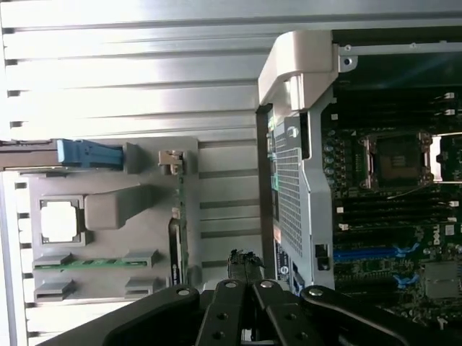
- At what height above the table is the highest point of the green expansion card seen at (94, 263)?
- 3.8 cm
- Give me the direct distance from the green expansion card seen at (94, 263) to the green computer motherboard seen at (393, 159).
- 39.8 cm
